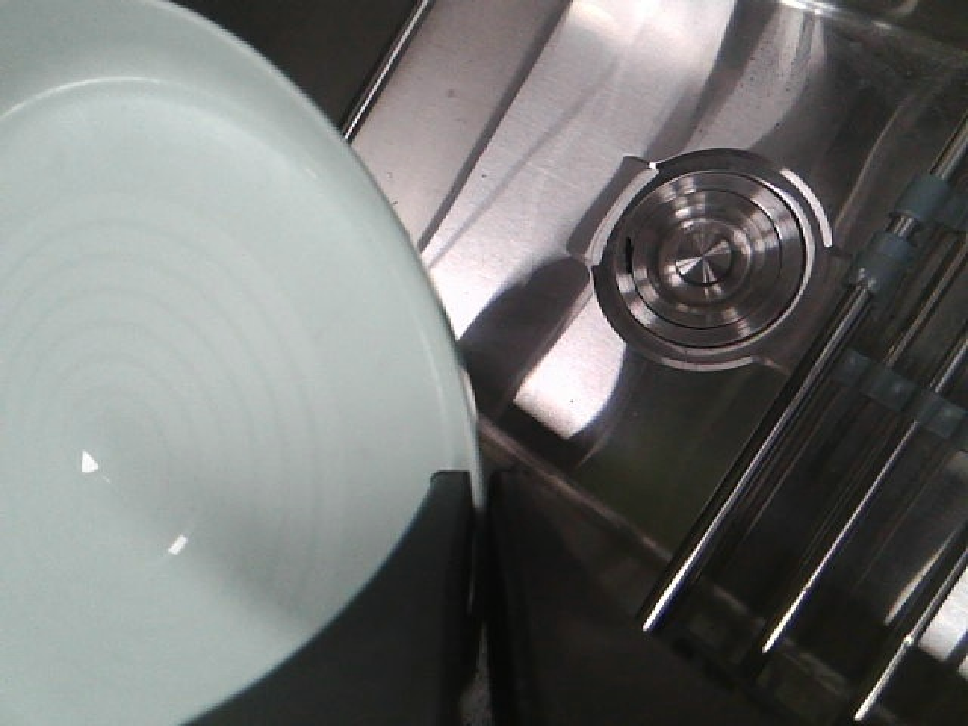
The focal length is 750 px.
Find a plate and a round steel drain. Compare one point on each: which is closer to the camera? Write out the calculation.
Plate: at (233, 394), depth ≈ 14.8 cm
Round steel drain: at (707, 257), depth ≈ 43.8 cm
Compare the depths: 14.8 < 43.8
Closer: plate
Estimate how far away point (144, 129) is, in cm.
14.8
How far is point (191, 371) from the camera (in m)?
0.151
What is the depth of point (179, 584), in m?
0.155
